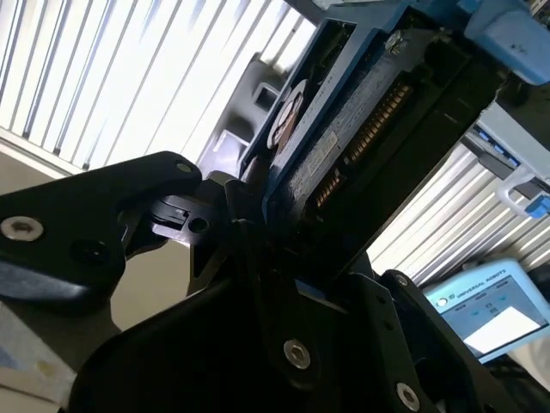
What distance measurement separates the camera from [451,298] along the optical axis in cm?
53.1

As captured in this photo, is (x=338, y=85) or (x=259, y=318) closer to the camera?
(x=259, y=318)

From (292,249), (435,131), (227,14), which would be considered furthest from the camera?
(227,14)

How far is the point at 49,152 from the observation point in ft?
1.502

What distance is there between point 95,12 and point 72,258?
408mm

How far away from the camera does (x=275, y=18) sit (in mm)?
369

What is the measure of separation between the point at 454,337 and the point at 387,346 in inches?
1.38

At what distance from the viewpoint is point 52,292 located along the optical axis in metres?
0.061

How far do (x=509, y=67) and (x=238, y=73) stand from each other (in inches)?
14.04

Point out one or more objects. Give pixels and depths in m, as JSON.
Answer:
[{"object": "disk", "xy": [344, 146], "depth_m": 0.099}]

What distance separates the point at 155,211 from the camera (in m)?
0.104

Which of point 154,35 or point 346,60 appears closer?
point 346,60

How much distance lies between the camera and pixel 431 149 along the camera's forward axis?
0.090m

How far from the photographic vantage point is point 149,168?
0.331 feet

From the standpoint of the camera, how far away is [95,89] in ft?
1.355

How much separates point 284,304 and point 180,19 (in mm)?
385

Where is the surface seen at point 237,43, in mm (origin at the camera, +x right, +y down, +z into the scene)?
(-40, -182, 383)

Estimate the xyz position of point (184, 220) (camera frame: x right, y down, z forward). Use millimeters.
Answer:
(-28, 5, 108)
